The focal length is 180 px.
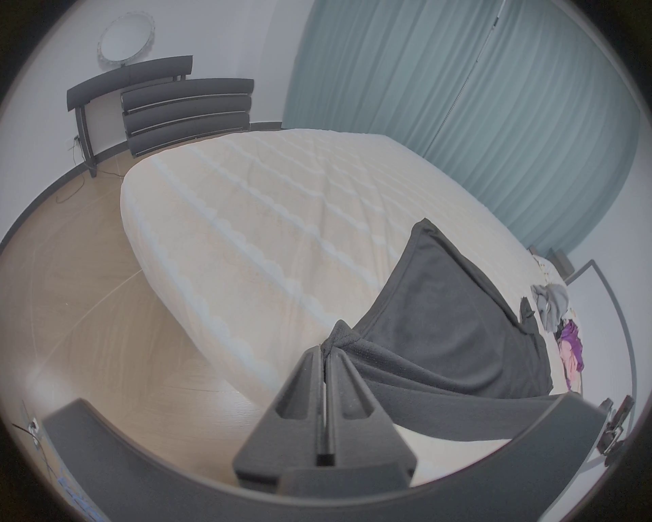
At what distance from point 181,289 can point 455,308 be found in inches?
13.30

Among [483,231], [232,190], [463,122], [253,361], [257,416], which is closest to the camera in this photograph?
[253,361]

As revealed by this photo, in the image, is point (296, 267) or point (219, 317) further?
point (296, 267)

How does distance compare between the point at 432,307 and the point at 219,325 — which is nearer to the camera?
the point at 219,325

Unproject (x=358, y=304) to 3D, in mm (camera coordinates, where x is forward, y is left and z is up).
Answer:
(185, -35, -47)

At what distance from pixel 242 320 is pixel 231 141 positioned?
39.4 centimetres

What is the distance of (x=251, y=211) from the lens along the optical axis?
21.7 centimetres

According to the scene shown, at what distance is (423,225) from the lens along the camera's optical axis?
1.068 feet

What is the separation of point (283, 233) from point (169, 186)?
20.2cm

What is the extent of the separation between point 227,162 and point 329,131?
54.3 centimetres

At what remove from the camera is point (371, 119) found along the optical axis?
4.263ft

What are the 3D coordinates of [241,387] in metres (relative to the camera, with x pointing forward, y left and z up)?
(0.134, 0.078, -0.119)

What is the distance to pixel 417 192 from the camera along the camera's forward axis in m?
0.46

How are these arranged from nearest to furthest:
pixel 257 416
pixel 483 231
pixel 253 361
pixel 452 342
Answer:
pixel 253 361 < pixel 452 342 < pixel 257 416 < pixel 483 231

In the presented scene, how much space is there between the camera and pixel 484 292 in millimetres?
258

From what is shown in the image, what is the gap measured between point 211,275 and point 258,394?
0.396 ft

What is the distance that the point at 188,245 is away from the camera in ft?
0.54

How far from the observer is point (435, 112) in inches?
38.91

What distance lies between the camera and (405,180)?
0.50 m

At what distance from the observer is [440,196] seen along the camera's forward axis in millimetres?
536

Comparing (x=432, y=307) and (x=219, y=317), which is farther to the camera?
(x=432, y=307)

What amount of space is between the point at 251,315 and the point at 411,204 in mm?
406

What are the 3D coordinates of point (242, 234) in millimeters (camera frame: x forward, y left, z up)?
(192, 96, 30)
